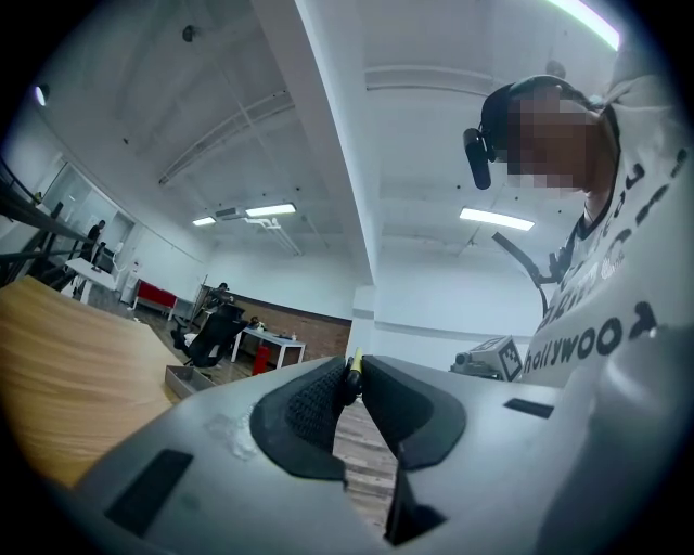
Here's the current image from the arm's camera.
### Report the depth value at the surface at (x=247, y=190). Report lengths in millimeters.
Around 3007 mm.

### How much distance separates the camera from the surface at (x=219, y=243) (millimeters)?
It's 4922 mm away.

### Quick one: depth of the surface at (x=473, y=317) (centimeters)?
Looks like 271.5 cm.

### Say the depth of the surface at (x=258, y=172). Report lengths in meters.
I'd say 2.571 m.

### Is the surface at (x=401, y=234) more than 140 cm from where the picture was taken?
Yes.

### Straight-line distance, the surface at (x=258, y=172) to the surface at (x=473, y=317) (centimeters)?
Straight line: 497.3 cm.

